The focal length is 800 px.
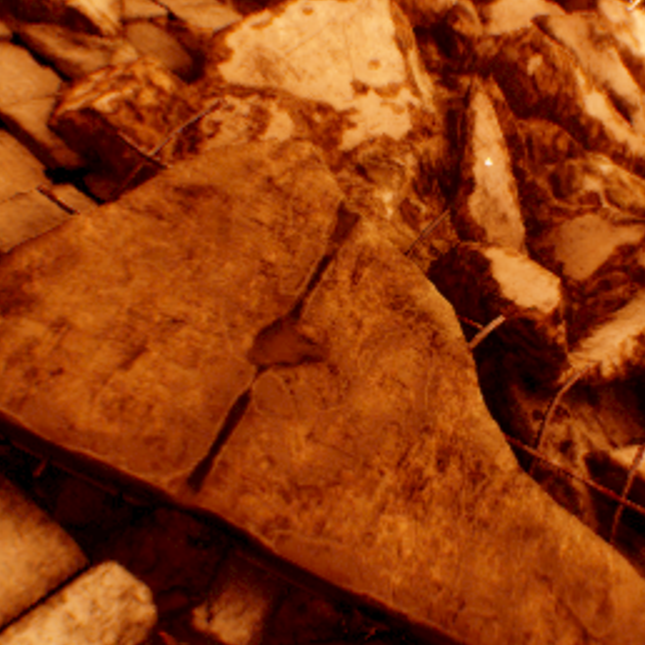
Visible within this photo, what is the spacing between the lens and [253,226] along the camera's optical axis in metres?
4.27

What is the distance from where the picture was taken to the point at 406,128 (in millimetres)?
6541

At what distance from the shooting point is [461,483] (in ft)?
12.7

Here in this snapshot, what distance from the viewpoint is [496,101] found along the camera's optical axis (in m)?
6.94

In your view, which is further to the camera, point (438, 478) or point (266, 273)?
point (266, 273)

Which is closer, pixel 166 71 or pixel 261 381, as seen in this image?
pixel 261 381

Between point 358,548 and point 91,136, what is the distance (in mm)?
3750

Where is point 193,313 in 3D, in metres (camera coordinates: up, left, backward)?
(0.05, 0.59, -3.98)

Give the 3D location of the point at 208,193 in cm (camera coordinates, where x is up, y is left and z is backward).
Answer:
(68, 57, -432)

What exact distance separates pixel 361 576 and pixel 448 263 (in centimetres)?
267

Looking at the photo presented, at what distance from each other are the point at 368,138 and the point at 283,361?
3.02 m

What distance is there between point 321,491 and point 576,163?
4941 millimetres

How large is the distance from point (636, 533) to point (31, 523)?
11.7 ft

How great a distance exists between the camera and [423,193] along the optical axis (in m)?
6.39

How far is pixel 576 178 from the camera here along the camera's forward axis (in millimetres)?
7253

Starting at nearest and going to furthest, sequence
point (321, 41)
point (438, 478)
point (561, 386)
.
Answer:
point (438, 478)
point (561, 386)
point (321, 41)

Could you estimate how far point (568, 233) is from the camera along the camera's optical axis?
6284 mm

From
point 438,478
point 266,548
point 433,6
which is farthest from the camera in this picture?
point 433,6

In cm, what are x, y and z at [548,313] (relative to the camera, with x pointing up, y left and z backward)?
(6, -138, -469)

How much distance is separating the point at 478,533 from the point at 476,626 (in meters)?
0.41

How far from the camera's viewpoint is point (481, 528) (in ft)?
12.4

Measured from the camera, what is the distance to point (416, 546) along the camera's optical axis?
370 centimetres

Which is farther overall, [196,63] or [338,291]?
[196,63]
